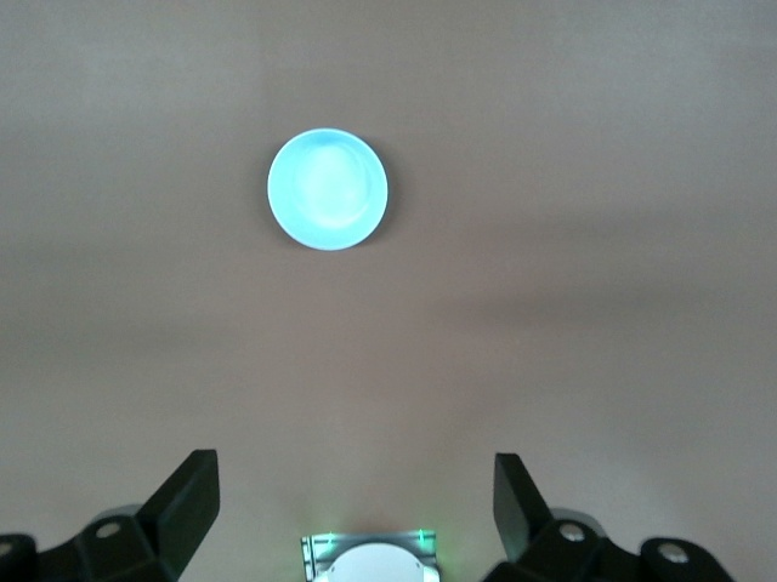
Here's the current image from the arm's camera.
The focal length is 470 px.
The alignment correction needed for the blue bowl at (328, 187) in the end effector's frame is 5.5 cm to the left and 13.4 cm up.
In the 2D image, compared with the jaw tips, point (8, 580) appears lower.
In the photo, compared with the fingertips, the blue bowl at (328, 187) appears higher.
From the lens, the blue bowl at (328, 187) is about 51.2 cm away.
